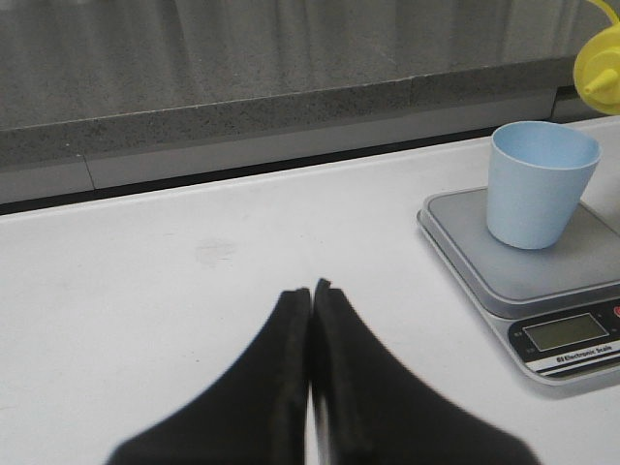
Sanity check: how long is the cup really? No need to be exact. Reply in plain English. Roughly 0.10 m.
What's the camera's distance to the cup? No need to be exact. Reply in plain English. Roughly 0.36 m from the viewpoint.
